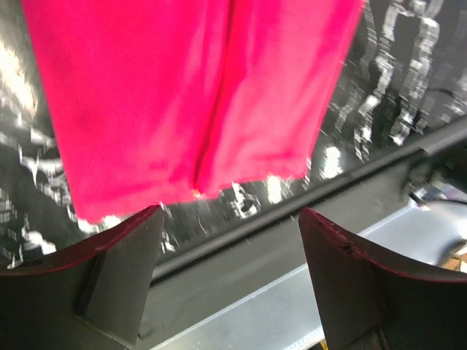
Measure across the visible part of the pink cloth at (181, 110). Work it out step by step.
Physical size ≈ 21.2 cm
Edges: (49, 110), (325, 110)
Size in the image = 325 − 49 = 276 px
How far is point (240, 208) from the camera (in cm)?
28.9
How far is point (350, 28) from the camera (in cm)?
22.3
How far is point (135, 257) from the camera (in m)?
0.109
